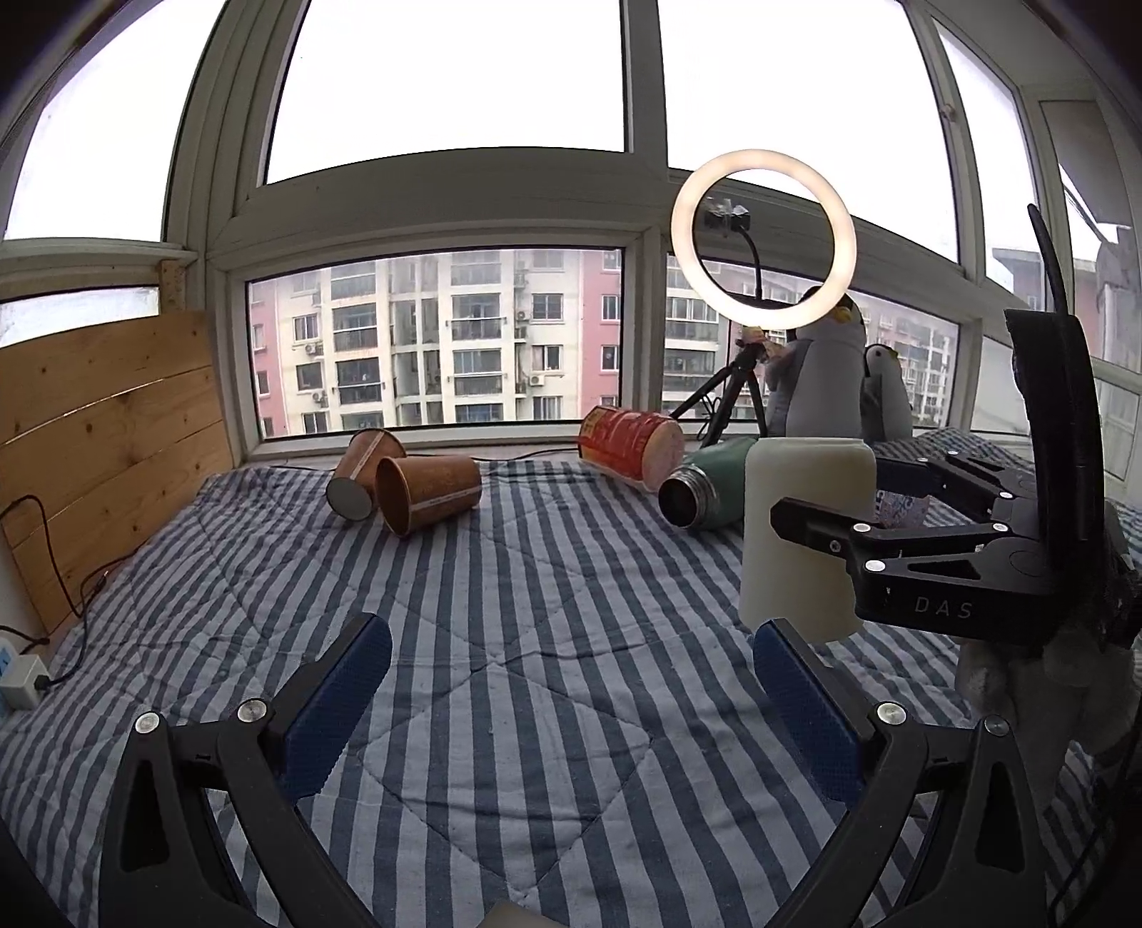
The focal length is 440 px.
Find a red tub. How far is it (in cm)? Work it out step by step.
Location: (628, 445)
Opposite edges: (616, 477), (645, 412)
Size in the image = √((645 - 616)² + (477 - 412)²) = 71 px
True size ≈ 7.7 cm
Distance = focal length × true size / size in the image = 440 × 7.7 / 71 = 47.7 cm
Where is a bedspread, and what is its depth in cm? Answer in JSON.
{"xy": [535, 606], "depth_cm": 29.5}
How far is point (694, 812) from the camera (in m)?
0.148
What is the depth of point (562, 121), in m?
0.499
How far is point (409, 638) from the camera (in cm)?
25.6
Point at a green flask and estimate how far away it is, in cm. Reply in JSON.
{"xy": [703, 490], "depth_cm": 37.0}
